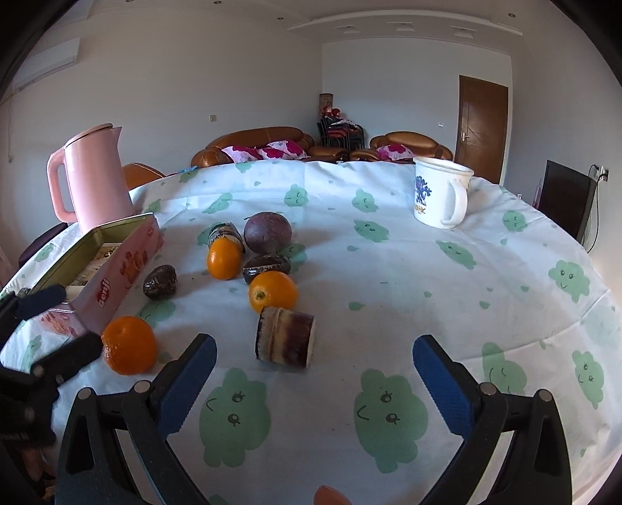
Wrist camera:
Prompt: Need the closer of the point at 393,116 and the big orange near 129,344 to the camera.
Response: the big orange near 129,344

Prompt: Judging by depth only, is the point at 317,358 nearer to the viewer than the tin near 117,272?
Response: yes

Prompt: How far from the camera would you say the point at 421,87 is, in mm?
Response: 2839 mm

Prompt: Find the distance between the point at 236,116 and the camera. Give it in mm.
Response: 2612 mm

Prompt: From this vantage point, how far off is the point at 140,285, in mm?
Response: 219 mm

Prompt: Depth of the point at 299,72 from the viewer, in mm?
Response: 3140 mm

